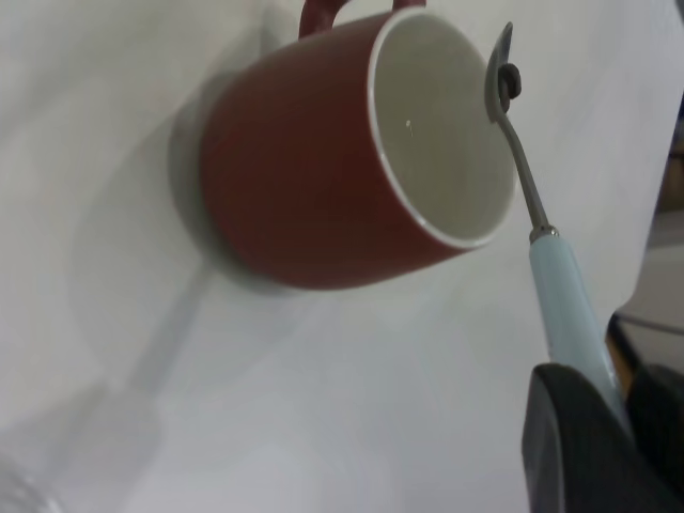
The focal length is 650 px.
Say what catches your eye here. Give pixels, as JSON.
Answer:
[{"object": "coffee beans", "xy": [512, 80]}]

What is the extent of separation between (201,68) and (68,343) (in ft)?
0.392

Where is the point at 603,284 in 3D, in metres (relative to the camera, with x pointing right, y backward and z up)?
(0.196, -0.509, -0.016)

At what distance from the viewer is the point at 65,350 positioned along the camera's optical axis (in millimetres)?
208

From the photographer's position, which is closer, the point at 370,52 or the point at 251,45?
the point at 370,52

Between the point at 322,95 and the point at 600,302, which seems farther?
the point at 600,302

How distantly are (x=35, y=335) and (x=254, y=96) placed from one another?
0.104m

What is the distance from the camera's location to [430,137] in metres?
0.257

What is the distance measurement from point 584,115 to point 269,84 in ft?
1.234

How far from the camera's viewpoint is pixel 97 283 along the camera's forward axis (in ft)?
0.717

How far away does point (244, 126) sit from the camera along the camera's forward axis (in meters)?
0.223

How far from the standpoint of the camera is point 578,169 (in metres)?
0.505

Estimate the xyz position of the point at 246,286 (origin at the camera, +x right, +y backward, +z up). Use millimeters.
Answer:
(-41, -262, -9)

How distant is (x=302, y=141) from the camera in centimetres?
20.3

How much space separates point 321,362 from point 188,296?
71mm

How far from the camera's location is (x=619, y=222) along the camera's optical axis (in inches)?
21.63

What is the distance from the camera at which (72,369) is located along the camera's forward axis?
0.209 meters

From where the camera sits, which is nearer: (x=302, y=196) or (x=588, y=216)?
(x=302, y=196)
